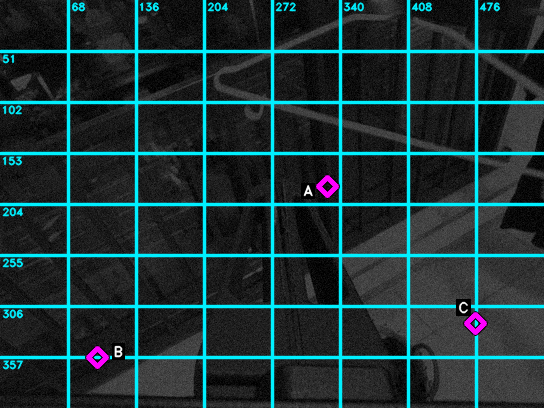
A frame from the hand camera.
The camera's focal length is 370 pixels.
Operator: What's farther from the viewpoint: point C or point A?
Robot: point C
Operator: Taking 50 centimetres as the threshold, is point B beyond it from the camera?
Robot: yes
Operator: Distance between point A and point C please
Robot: approx. 78.9 centimetres
